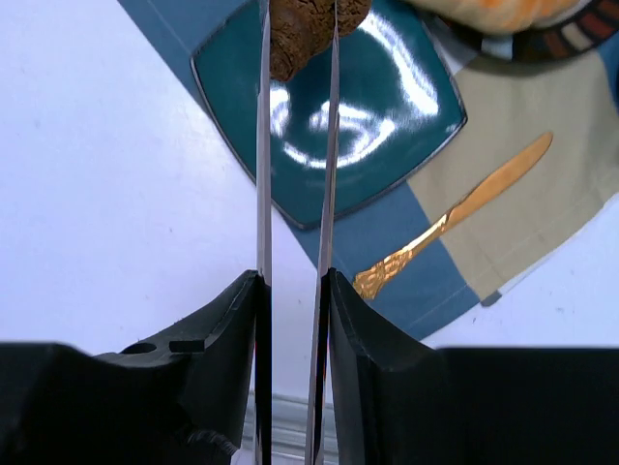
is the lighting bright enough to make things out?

yes, it's bright enough

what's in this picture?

a gripper is reaching over a white table with a dark teal plate, a gold knife and a blue and beige cloth, with a brown, bread-like lump at the top.

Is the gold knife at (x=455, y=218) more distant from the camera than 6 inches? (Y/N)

Y

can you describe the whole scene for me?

it's a view from a gripper with two long thin jaws over a white surface. a glossy dark teal plate and a gold knife sit on a blue and beige cloth, and a brown lumpy item is up by the jaw tips. part of a dark bowl or basket with something pale and orange-tinged in it shows at the top right.

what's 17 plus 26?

43

